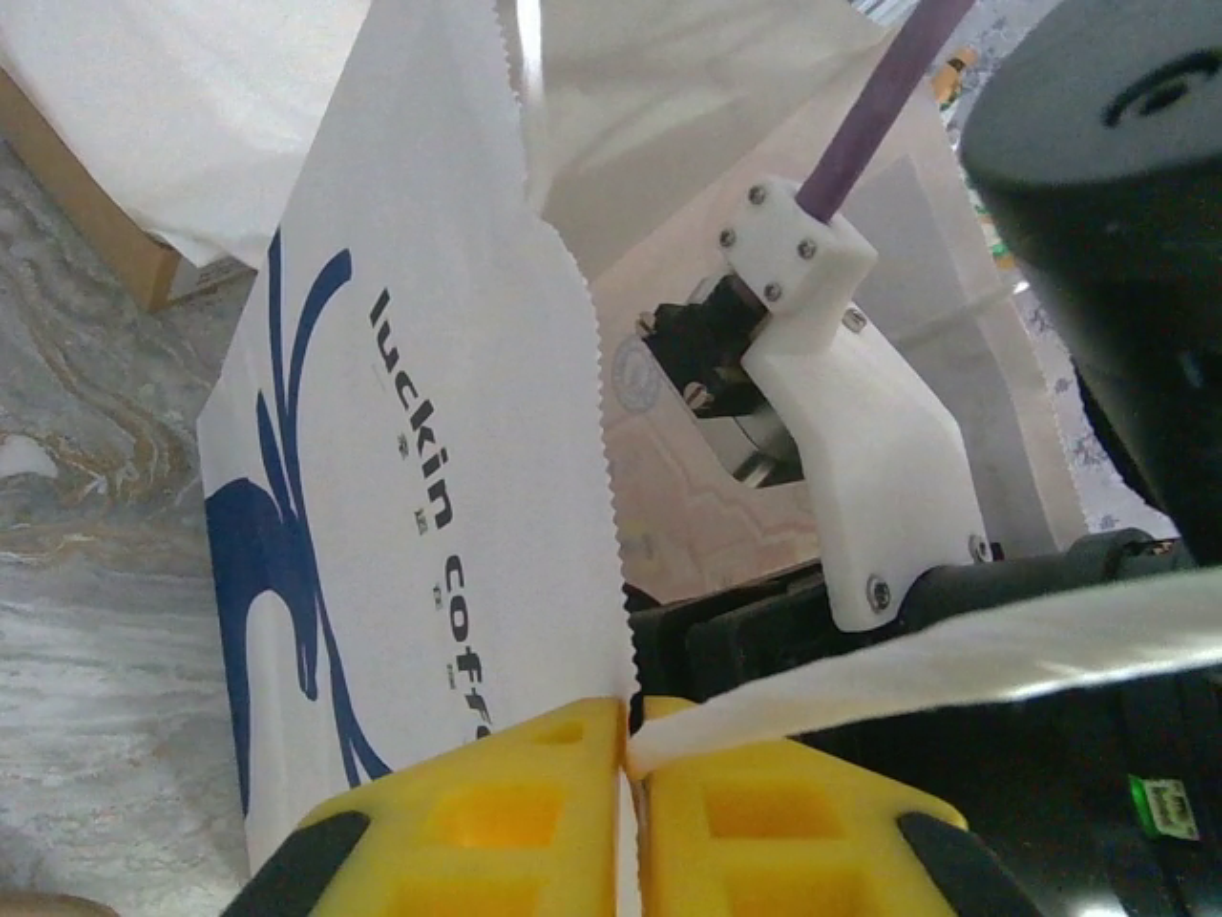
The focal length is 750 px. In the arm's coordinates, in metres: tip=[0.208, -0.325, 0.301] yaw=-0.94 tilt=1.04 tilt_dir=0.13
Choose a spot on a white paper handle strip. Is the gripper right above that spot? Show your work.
White paper handle strip: at (1156, 625)
Spot straight below the gripper: (630, 741)
Offset right in the image ≈ 0.001 m
Offset up in the image ≈ 0.005 m
Image right, in the arm's axes = (cos(yaw), sin(yaw)) = (cos(-0.94), sin(-0.94)) = (0.590, -0.808)
Image up, in the arm's axes = (-sin(yaw), cos(yaw)) = (0.808, 0.590)
Move = offset right × image right + offset up × image up = 0.001 × (0.590, -0.808) + 0.005 × (0.808, 0.590) = (0.005, 0.002) m
Target = tip + move = (0.208, -0.325) + (0.005, 0.002) = (0.213, -0.323) m
Distance to move = √(0.005² + 0.002²) = 0.005 m
Lined up (within 0.02 m)? 0.005 < 0.02, so yes
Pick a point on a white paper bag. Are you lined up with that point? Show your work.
White paper bag: at (413, 530)
Spot straight below the gripper: (630, 741)
Offset right in the image ≈ -0.007 m
Offset up in the image ≈ 0.041 m
Image right, in the arm's axes = (cos(yaw), sin(yaw)) = (cos(-0.94), sin(-0.94)) = (0.590, -0.808)
Image up, in the arm's axes = (-sin(yaw), cos(yaw)) = (0.808, 0.590)
Move = offset right × image right + offset up × image up = -0.007 × (0.590, -0.808) + 0.041 × (0.808, 0.590) = (0.029, 0.030) m
Target = tip + move = (0.208, -0.325) + (0.029, 0.030) = (0.237, -0.295) m
Distance to move = √(0.029² + 0.030²) = 0.042 m
Lined up (within 0.02 m)? 0.042 ≥ 0.02, so no
